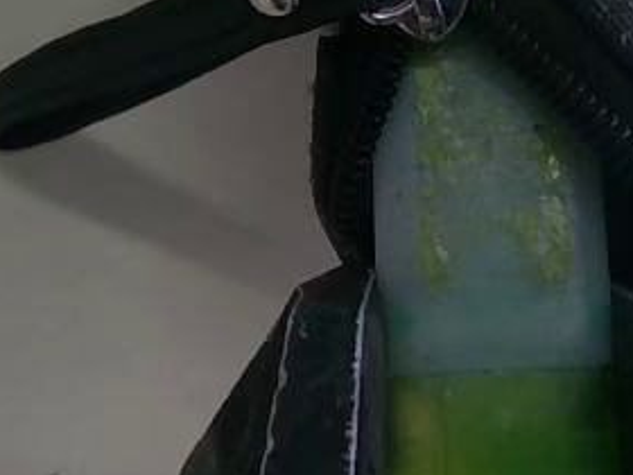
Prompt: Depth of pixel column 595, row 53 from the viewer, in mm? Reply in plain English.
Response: The z-distance from the camera to pixel column 595, row 53 is 87mm.

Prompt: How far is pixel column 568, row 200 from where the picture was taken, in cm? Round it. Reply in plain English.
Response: Seen from the camera, pixel column 568, row 200 lies at a depth of 9cm.

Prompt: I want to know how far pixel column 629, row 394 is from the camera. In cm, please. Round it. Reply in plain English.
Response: Pixel column 629, row 394 is at a depth of 8cm.

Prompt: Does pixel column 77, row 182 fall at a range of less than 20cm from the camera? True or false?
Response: true

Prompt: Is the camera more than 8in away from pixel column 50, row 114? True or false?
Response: false

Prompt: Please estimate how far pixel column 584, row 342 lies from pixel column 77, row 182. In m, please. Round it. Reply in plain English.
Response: The distance separating pixel column 584, row 342 and pixel column 77, row 182 is roughly 0.07m.

